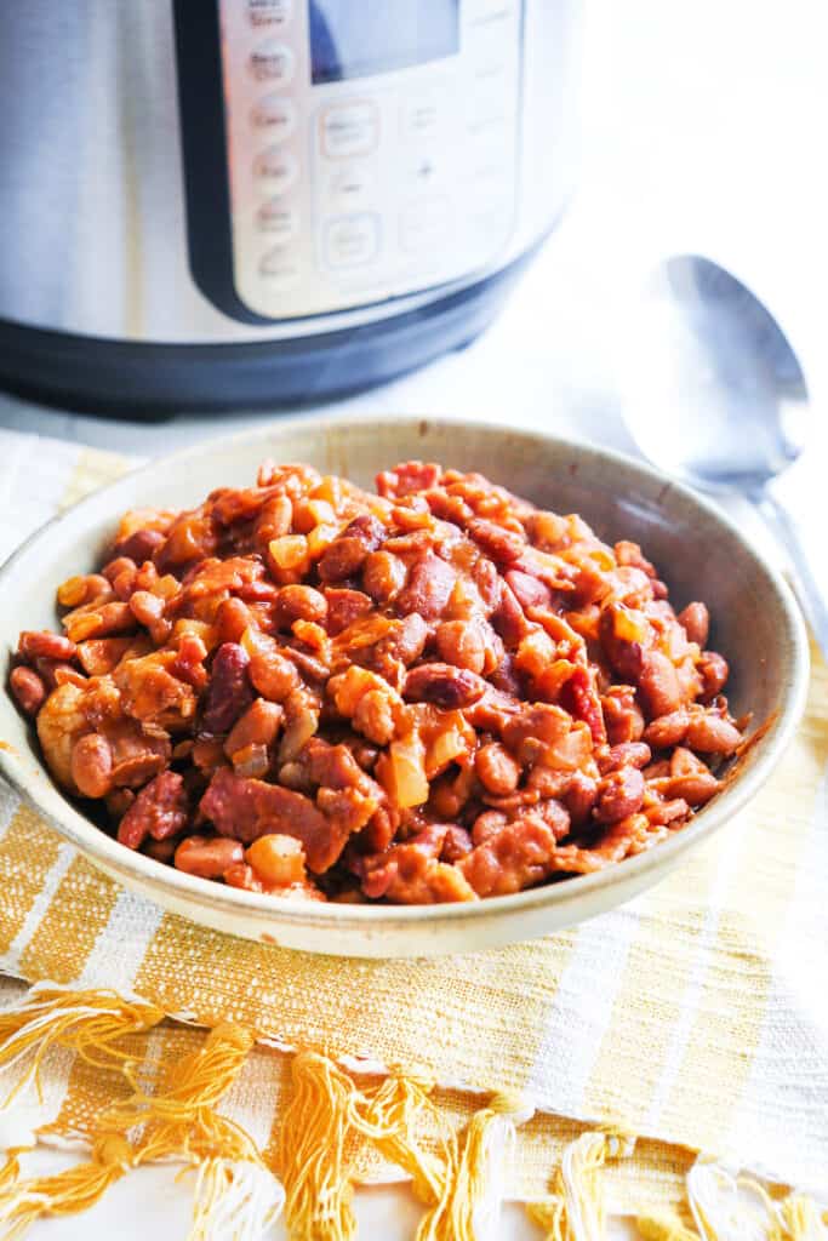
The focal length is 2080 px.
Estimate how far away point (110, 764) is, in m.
0.429
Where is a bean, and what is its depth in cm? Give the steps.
Pixel: (444, 685)
Opposite edges: (406, 681), (484, 690)
Apparent span = √((484 − 406)² + (690 − 681)²) = 79 px
True span ≈ 1.6 cm
Distance from the camera = focal length × true span / apparent span = 2080 × 1.6 / 79 = 42.1 cm
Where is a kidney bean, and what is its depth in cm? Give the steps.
Pixel: (227, 687)
Opposite edges: (218, 731), (237, 642)
Apparent span = √((237 − 218)² + (731 − 642)²) = 91 px
True span ≈ 1.9 cm
Distance from the camera = focal length × true span / apparent span = 2080 × 1.9 / 91 = 43.4 cm
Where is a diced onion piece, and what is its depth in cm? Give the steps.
Pixel: (405, 771)
Opposite edges: (405, 736), (406, 807)
Apparent span = √((406 − 405)² + (807 − 736)²) = 71 px
True span ≈ 1.4 cm
Distance from the camera = focal length × true span / apparent span = 2080 × 1.4 / 71 = 41.0 cm
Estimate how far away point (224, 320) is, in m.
0.550
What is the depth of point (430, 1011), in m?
0.431
